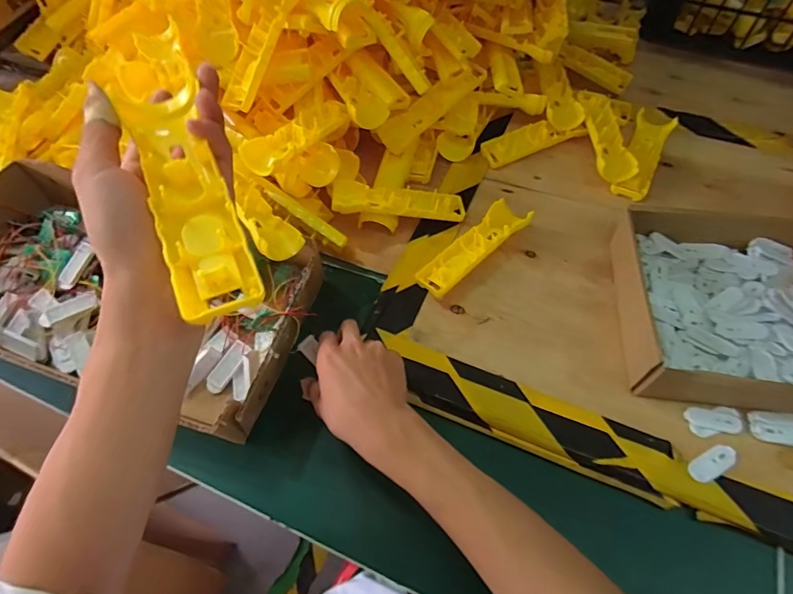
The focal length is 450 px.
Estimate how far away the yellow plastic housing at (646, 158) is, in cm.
61.7
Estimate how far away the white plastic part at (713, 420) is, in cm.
43.3
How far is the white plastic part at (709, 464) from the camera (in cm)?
41.1
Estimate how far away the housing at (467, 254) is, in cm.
53.7
